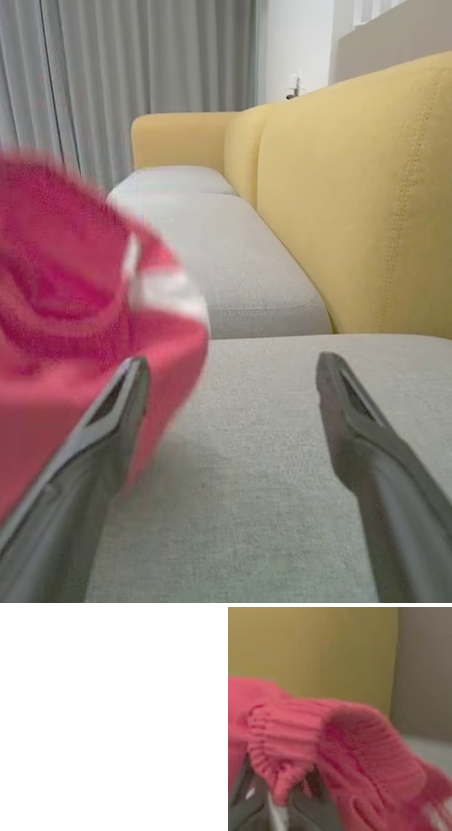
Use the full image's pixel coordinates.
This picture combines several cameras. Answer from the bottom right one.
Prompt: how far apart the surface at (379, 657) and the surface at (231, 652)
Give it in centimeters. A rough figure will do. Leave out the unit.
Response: 31

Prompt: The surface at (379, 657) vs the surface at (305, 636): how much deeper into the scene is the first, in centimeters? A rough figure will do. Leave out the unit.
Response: 14

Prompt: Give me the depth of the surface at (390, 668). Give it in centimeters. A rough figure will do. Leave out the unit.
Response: 77

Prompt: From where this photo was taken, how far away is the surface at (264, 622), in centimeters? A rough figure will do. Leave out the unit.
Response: 60

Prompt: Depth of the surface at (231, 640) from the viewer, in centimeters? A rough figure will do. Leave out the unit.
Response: 66

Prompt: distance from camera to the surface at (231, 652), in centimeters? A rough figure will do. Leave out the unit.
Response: 67

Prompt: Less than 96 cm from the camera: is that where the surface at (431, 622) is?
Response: Yes.

